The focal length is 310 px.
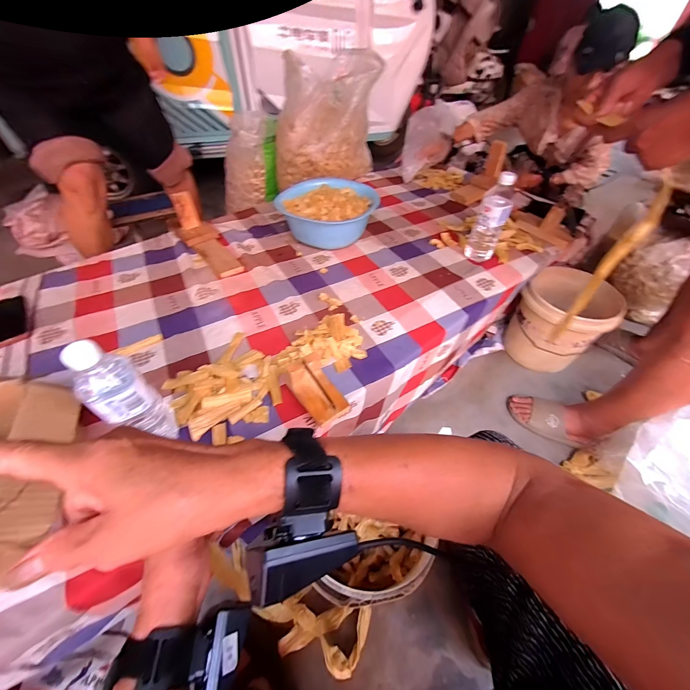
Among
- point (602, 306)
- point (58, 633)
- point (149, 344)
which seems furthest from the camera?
point (602, 306)

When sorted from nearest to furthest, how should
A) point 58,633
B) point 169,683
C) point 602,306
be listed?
point 169,683 < point 58,633 < point 602,306

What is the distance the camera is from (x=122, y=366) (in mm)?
381

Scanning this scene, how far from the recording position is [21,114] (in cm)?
93.7

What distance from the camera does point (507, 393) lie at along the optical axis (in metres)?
1.003

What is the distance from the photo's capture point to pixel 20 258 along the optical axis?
55.07 inches

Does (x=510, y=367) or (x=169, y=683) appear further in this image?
(x=510, y=367)

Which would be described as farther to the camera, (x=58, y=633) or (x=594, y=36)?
(x=594, y=36)

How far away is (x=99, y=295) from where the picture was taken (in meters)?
0.713

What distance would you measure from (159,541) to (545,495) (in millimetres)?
238

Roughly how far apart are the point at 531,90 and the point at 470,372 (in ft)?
3.281

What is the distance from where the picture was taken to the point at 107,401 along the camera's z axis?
36.6 cm

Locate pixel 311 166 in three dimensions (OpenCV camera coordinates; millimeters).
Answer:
(-116, -611, 1053)

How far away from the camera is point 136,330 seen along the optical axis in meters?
0.645

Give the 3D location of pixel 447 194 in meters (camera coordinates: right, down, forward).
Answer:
(0.365, -0.535, 1.092)

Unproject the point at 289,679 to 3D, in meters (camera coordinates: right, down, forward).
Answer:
(-0.101, 0.607, 0.558)

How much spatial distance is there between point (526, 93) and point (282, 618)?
1.604 meters

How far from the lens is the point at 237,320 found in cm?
66.3

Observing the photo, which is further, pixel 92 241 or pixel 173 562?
pixel 92 241

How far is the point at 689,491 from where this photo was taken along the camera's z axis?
59.6 cm

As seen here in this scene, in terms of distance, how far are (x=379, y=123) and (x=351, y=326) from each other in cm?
176.6

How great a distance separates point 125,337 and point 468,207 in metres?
1.047

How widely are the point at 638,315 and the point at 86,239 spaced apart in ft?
6.548
